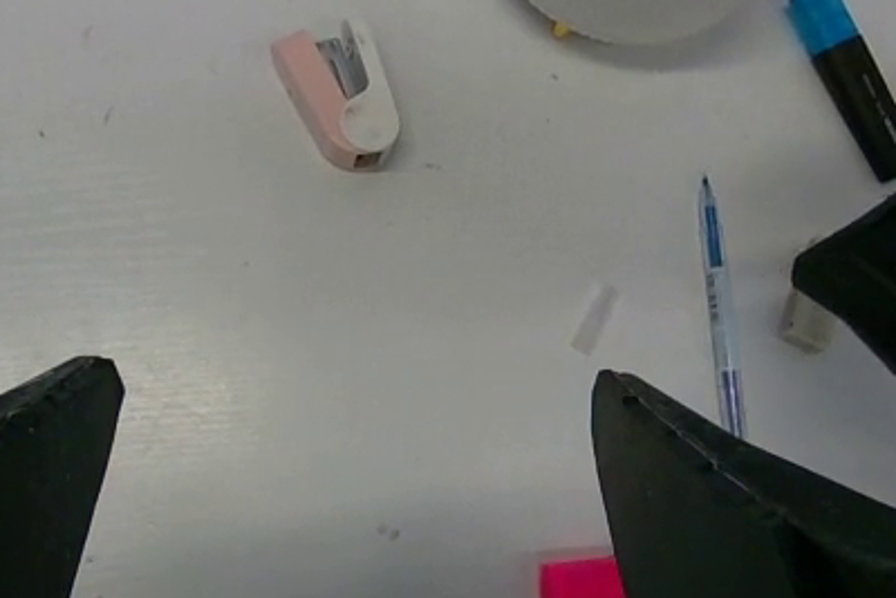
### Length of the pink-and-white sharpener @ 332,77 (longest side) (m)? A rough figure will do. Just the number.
0.06

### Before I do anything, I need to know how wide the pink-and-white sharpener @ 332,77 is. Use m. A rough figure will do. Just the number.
0.04

